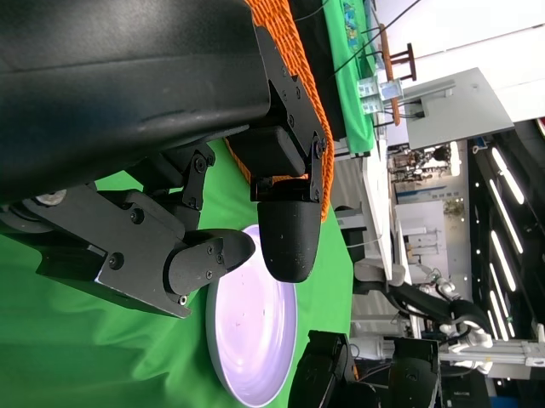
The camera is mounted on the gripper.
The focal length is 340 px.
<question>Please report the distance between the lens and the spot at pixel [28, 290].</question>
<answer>The depth is 19.1 cm.</answer>
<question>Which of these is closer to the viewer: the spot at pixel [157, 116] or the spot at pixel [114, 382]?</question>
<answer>The spot at pixel [157, 116], by the look of it.</answer>
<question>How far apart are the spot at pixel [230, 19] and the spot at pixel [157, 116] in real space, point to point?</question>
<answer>3.4 cm or so.</answer>
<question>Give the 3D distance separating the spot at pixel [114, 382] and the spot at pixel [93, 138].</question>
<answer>Best guess: 24.4 cm.</answer>
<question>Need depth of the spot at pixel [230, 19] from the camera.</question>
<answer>It's roughly 8.0 cm from the lens.</answer>
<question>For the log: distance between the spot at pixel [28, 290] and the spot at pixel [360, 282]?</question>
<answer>~187.3 cm</answer>
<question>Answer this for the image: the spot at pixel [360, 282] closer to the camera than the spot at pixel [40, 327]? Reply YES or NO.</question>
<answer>NO.</answer>
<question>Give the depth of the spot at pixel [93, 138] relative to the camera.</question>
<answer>That's 5.8 cm.</answer>
